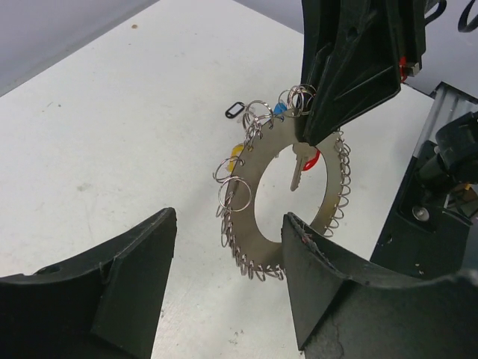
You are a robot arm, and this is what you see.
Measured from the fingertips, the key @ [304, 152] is 5 inches away.
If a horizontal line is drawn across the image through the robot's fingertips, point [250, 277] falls below it.
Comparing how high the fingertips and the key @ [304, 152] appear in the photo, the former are lower.
